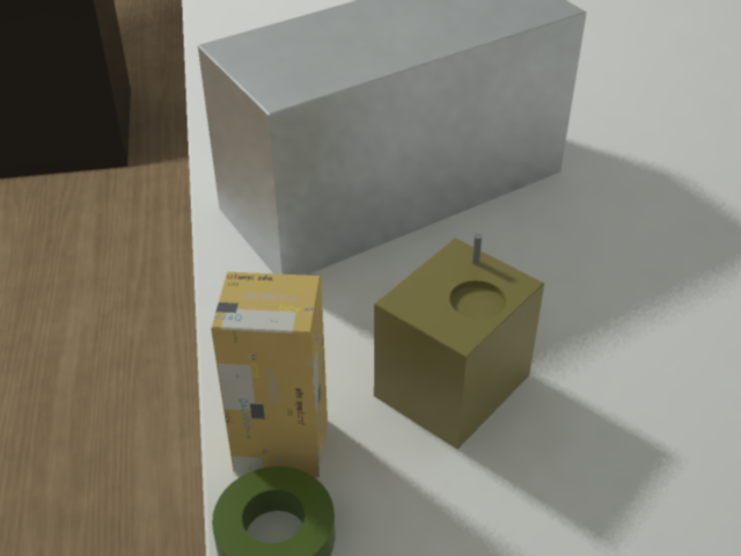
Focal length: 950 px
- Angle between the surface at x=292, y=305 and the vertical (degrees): 90
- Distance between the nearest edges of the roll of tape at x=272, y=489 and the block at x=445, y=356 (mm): 76
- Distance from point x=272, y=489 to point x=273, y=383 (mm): 61
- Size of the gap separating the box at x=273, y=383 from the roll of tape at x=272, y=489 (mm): 8
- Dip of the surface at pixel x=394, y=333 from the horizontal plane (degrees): 90
